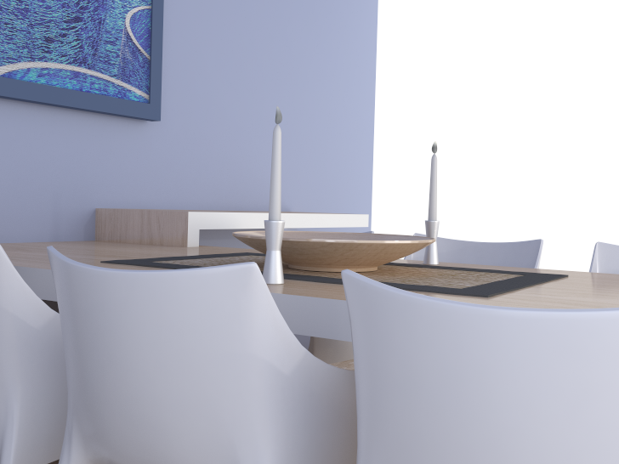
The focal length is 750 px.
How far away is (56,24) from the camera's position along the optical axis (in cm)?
258

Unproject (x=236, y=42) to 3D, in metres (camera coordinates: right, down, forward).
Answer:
(-0.34, -0.88, 3.50)

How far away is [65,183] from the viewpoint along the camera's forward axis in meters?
2.73

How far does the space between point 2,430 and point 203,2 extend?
2.34 m

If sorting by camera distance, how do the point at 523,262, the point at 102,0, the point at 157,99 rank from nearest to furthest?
the point at 523,262
the point at 102,0
the point at 157,99

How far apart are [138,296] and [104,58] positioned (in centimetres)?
189

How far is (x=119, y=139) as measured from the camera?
293 cm

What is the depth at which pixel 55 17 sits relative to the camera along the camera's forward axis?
8.46 feet

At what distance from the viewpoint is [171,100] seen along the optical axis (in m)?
3.16

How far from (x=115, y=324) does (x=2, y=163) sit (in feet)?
5.29

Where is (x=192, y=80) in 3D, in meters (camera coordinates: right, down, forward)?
(-0.50, -0.66, 3.26)

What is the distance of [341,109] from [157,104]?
155 cm

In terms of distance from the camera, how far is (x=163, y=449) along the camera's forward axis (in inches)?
44.9

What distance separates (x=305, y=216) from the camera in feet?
10.6

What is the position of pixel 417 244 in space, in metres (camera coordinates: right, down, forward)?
(0.24, 0.03, 1.69)

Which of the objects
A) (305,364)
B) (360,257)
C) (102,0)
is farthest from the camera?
(102,0)

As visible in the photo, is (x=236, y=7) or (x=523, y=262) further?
(x=236, y=7)

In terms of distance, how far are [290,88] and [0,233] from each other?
5.92 feet

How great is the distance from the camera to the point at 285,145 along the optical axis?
3869 millimetres

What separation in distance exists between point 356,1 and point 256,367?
3.70 m

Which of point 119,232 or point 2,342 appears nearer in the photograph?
point 2,342

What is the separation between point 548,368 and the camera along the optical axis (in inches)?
30.6

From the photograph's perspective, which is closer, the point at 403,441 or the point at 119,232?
the point at 403,441
